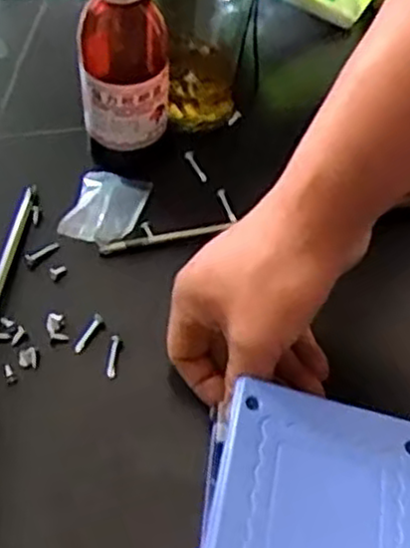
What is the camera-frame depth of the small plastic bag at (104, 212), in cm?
48.8
